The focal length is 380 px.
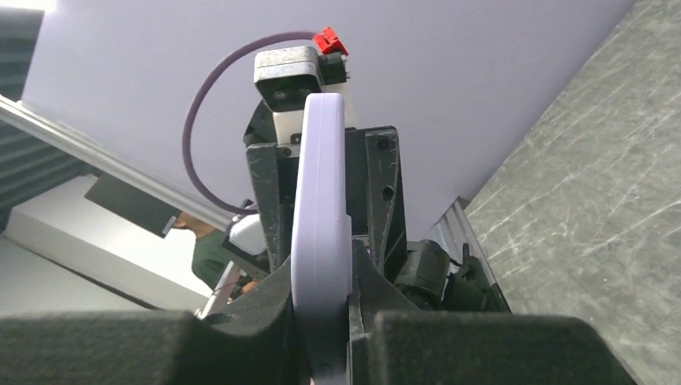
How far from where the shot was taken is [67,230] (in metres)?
2.940

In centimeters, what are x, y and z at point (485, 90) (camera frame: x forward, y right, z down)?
(69.8, 26.8, -18.8)

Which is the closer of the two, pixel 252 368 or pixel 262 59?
pixel 252 368

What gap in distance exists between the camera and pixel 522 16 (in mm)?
644

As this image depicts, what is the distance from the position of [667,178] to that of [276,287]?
0.462 meters

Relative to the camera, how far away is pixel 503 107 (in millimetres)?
707

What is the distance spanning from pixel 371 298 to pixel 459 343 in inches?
2.13

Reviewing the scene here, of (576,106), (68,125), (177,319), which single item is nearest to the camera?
(177,319)

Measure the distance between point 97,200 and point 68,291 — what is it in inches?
101.46

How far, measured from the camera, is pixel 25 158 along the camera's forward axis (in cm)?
293.8

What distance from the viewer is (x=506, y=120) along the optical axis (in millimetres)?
716

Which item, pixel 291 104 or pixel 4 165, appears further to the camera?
pixel 4 165

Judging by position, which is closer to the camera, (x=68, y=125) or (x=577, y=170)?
(x=577, y=170)

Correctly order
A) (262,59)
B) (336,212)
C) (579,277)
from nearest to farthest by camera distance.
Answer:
(336,212), (262,59), (579,277)

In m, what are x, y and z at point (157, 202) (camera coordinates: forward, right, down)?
(0.936, -0.445, 0.024)

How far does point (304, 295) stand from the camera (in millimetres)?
83

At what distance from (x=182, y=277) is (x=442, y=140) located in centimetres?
286.1

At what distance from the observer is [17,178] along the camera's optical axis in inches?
115.49

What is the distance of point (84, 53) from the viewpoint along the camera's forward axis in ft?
2.387

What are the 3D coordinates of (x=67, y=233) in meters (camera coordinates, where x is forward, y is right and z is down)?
(2.927, -2.086, 0.316)

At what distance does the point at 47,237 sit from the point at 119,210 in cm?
269.2

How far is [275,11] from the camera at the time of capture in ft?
2.206

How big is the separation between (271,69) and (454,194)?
619mm
